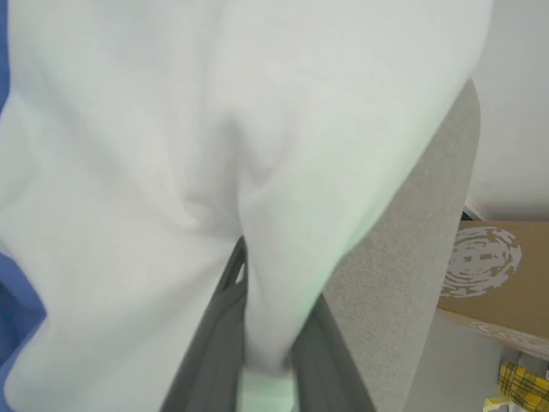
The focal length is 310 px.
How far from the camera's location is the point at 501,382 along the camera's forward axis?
3.504ft

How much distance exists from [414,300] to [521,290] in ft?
1.855

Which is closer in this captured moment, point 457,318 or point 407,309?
point 407,309

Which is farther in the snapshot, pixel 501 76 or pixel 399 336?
pixel 501 76

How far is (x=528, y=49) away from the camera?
15.60 inches

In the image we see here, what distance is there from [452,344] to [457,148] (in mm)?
808

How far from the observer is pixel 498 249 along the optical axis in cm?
72.6

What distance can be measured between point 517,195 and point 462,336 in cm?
48.3

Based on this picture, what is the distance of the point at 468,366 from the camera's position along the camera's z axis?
0.944 metres

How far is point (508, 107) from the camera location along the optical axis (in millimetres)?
494

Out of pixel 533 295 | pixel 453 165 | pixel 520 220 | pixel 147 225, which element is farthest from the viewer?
pixel 520 220

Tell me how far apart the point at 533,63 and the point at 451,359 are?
2.690 feet

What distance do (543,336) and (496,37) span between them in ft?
1.814

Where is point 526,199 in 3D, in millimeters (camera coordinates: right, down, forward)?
(562, -15, 690)

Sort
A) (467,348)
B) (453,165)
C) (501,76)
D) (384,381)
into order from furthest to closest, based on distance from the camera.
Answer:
(467,348)
(501,76)
(453,165)
(384,381)

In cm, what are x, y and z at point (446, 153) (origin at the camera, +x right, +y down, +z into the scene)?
(16.8, -5.1, 30.4)

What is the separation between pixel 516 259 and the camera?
0.684m

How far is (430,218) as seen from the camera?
0.282m

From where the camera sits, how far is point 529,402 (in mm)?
981

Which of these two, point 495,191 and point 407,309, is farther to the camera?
point 495,191

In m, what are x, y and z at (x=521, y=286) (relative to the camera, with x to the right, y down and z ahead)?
(0.523, 0.171, 0.653)

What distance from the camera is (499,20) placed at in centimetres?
38.1

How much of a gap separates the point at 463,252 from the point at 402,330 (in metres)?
0.651
